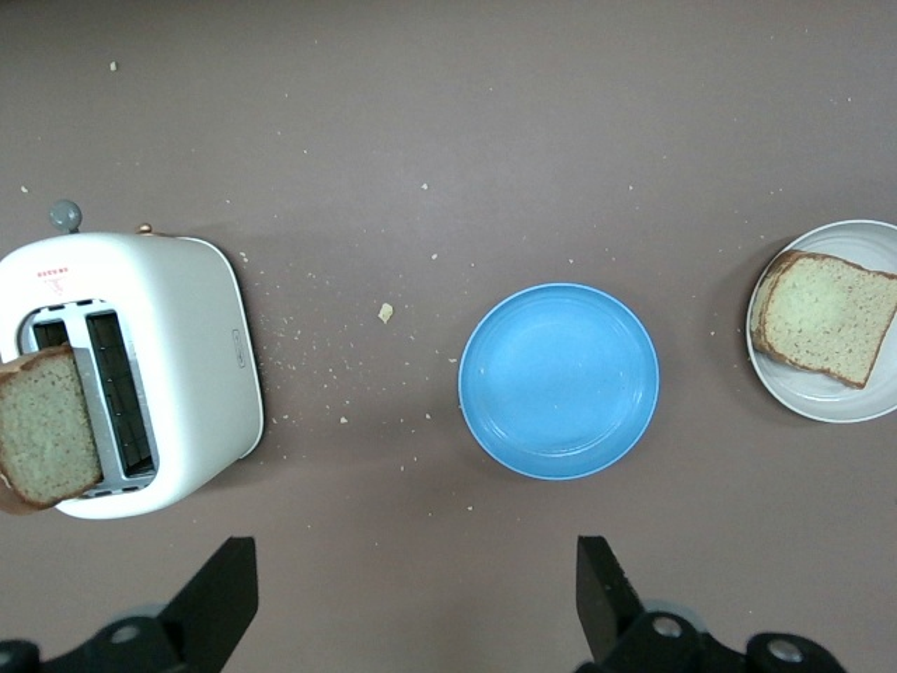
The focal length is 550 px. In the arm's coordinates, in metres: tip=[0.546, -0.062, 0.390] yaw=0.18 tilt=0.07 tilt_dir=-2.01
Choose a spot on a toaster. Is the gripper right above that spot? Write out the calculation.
Toaster: pixel (145, 304)
Where the gripper would land: (459, 345)
Error right in the image ≈ -0.228 m
Error up in the image ≈ 0.059 m
Image right, in the arm's axes = (cos(yaw), sin(yaw)) = (cos(0.18), sin(0.18)) = (0.984, 0.179)
Image up, in the arm's axes = (-sin(yaw), cos(yaw)) = (-0.179, 0.984)
Move = error right * image right + error up * image up = -0.228 * (0.984, 0.179) + 0.059 * (-0.179, 0.984) = (-0.235, 0.017) m
New position = tip + move = (0.546, -0.062) + (-0.235, 0.017) = (0.311, -0.045) m
Length of the move = sqrt((-0.235)^2 + 0.017^2) = 0.236 m
Lined up (within 0.02 m)? 0.236 >= 0.02, so no
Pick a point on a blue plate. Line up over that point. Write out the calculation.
Blue plate: pixel (558, 379)
Where the gripper would land: (459, 345)
Error right in the image ≈ 0.100 m
Error up in the image ≈ -0.035 m
Image right, in the arm's axes = (cos(yaw), sin(yaw)) = (cos(0.18), sin(0.18)) = (0.984, 0.179)
Image up, in the arm's axes = (-sin(yaw), cos(yaw)) = (-0.179, 0.984)
Move = error right * image right + error up * image up = 0.100 * (0.984, 0.179) + (-0.035) * (-0.179, 0.984) = (0.105, -0.017) m
New position = tip + move = (0.546, -0.062) + (0.105, -0.017) = (0.651, -0.079) m
Length of the move = sqrt(0.105^2 + (-0.017)^2) = 0.106 m
Lined up to begin with (within 0.02 m)? 0.106 >= 0.02, so no
